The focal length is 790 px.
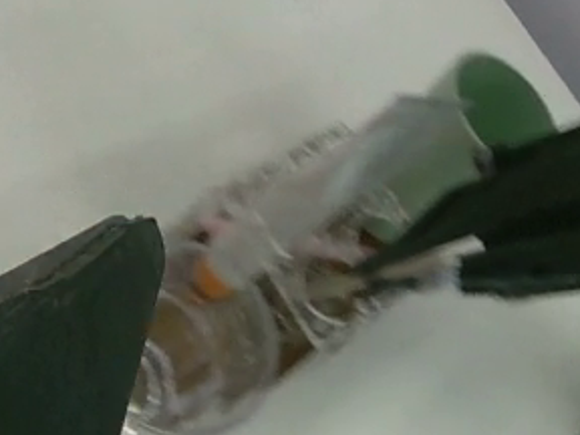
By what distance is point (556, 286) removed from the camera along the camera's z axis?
33.0 centimetres

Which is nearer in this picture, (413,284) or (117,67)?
(413,284)

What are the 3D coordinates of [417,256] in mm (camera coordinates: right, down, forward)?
(56, 17, 344)

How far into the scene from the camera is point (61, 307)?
11.2 centimetres

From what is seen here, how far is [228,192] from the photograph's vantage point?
15.36 inches

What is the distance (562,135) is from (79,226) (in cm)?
26.8

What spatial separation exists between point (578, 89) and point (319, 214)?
59.3cm

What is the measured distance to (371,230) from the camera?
0.43 meters

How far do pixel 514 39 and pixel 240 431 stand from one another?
52.7 centimetres

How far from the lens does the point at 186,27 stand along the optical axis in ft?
1.84

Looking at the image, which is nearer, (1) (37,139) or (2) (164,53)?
(1) (37,139)

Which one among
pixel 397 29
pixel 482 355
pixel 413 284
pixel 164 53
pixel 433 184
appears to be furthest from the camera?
pixel 397 29

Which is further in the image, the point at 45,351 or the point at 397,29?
the point at 397,29

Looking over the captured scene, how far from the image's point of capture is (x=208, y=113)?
1.765 feet

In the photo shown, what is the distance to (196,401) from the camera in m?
0.38

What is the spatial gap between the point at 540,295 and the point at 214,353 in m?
0.15

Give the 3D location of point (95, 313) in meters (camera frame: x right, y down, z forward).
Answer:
(-0.029, 0.014, 0.124)

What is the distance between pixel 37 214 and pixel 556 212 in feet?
0.91

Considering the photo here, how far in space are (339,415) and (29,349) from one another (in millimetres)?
407

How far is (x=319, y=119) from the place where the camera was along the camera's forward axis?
59.3 centimetres

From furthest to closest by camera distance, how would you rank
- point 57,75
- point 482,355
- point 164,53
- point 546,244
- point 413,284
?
point 482,355
point 164,53
point 57,75
point 413,284
point 546,244

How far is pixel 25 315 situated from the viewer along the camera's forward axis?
10.1 cm

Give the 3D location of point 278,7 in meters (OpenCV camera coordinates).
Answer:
(-0.009, -0.169, 0.623)
